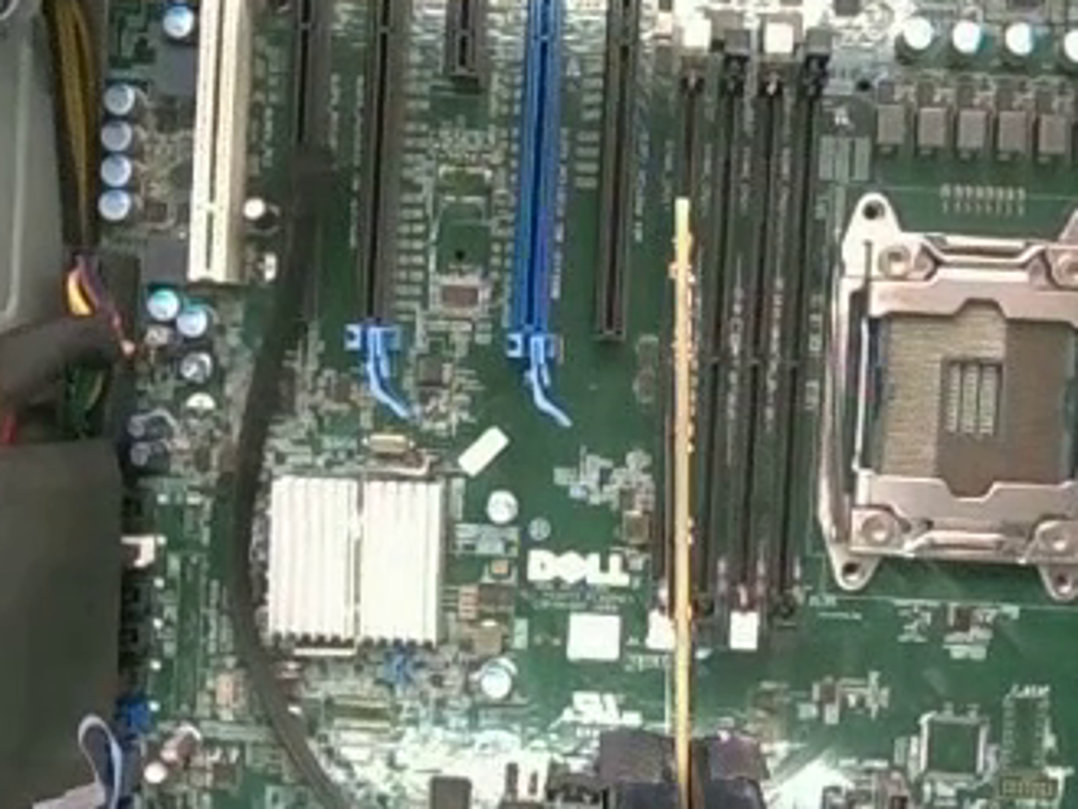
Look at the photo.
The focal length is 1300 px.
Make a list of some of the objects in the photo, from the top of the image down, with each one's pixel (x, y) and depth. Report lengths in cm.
1. black memory slot: [689, 93]; 33.2 cm
2. black memory slot: [719, 139]; 33.5 cm
3. black memory slot: [751, 371]; 33.6 cm

